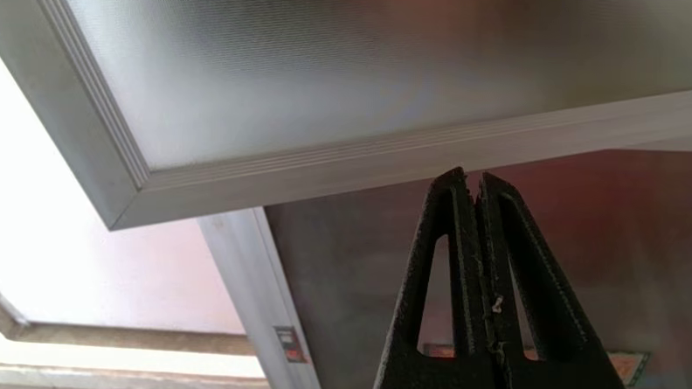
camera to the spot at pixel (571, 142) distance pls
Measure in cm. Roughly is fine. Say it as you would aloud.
thirty-one centimetres

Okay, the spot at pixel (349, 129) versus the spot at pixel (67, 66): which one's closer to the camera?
the spot at pixel (67, 66)

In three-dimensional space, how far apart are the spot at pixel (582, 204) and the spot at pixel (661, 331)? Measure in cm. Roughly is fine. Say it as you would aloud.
twenty-three centimetres

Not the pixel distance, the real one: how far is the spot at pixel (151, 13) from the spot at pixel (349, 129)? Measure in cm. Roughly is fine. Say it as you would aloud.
ten centimetres

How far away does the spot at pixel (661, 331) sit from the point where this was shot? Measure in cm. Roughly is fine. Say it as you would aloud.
fifty-eight centimetres

